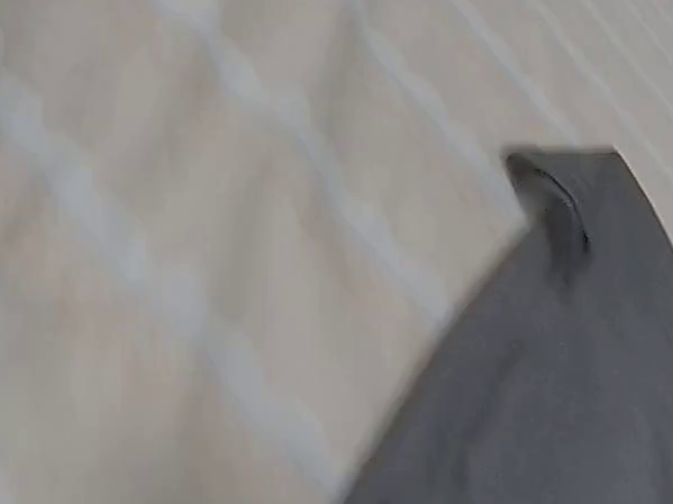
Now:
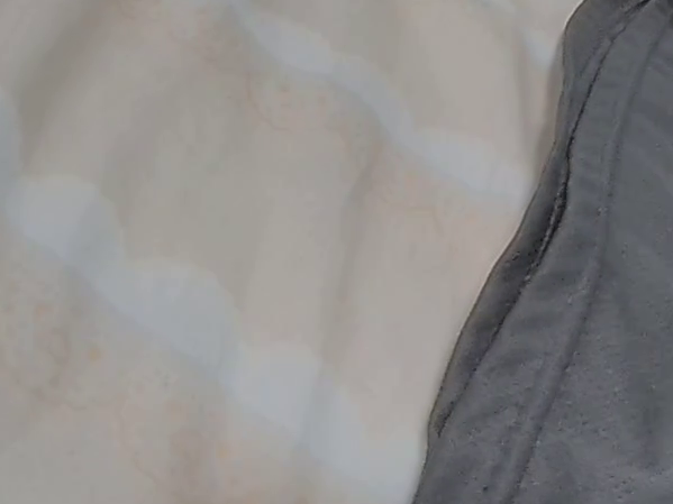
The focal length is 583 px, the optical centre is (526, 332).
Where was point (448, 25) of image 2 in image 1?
[78, 347]
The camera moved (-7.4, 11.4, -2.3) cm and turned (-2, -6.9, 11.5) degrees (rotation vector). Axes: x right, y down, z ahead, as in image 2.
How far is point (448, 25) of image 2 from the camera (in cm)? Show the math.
Same point in image 1: (78, 347)
Lens distortion: too large to triangulate
Estimated depth ≈ 16.4 cm
